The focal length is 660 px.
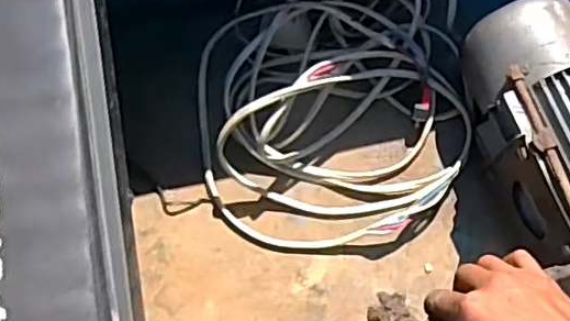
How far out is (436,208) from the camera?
0.878m

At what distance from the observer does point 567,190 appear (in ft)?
2.205

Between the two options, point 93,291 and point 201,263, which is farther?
point 201,263

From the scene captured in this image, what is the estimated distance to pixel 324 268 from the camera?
0.885 metres

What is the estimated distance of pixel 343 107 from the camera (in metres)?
0.912

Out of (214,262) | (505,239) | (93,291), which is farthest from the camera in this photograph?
(214,262)

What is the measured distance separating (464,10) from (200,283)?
53.0 cm

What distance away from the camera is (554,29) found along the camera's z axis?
72.2 centimetres

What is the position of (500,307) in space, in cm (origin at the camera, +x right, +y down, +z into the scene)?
(14.8, 10.1, 44.3)

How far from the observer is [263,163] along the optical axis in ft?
2.945

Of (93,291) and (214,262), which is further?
(214,262)

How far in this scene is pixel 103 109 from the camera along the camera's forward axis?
693mm

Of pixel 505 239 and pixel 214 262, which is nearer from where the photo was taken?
pixel 505 239

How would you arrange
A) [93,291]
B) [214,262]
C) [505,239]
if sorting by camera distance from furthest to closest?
1. [214,262]
2. [505,239]
3. [93,291]

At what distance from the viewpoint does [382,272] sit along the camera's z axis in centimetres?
87.8

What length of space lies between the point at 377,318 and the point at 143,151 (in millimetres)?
497

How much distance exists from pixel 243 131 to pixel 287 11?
0.162 m

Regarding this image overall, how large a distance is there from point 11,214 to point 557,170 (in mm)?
532

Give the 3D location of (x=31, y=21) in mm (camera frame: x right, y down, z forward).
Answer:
(-235, -136, 696)

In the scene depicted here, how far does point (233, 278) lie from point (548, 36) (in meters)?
0.507

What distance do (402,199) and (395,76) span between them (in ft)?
0.530

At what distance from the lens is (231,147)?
882 millimetres

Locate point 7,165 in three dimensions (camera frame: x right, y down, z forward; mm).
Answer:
(-244, 1, 677)
